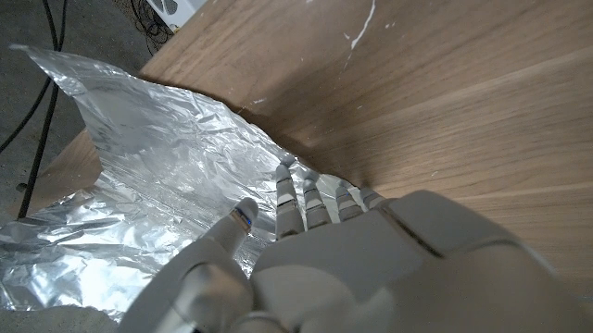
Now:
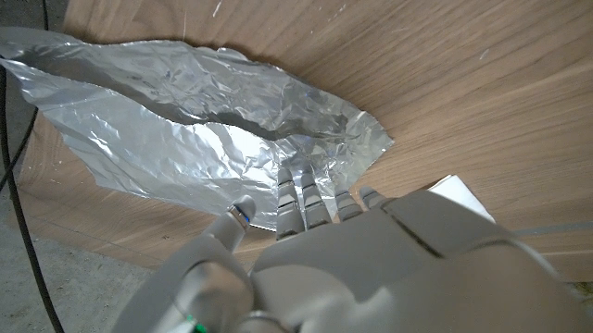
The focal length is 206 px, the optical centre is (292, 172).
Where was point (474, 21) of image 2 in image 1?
[427, 154]
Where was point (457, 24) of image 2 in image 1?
[414, 153]
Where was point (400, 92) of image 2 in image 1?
[374, 183]
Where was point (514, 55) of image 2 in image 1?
[457, 177]
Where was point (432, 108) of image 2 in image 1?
[399, 197]
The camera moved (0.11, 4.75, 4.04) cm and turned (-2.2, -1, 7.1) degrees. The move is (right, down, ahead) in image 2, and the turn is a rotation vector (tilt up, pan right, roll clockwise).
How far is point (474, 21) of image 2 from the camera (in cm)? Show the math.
In image 1: (427, 154)
Lens distortion: small, but non-square pixels can throw off triangulation
Depth by eye ~ 11.8 cm
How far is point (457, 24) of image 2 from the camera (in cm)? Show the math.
In image 1: (414, 153)
Lens distortion: small, but non-square pixels can throw off triangulation
Depth by eye ~ 12.0 cm
